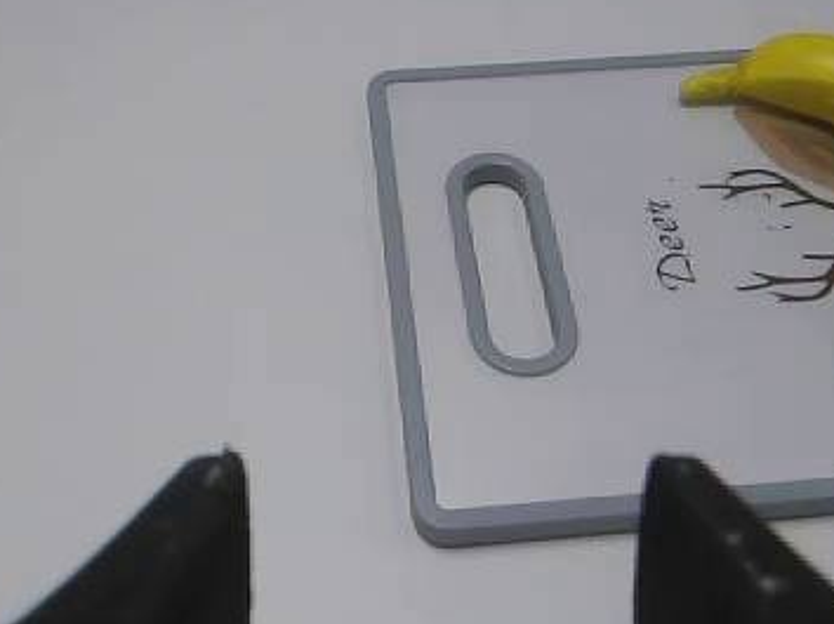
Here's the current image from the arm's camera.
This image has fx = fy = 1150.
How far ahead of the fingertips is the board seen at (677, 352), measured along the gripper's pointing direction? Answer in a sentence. Along where the gripper points, the separation between its tips and the board seen at (677, 352) is 28.3 centimeters.
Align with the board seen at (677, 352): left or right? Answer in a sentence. To grasp the board seen at (677, 352), the jaws have to slide right.
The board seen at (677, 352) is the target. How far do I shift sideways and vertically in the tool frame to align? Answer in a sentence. Aligning the claw with the board seen at (677, 352) in the gripper's frame takes 9.0 centimeters to the right and 11.6 centimeters down.
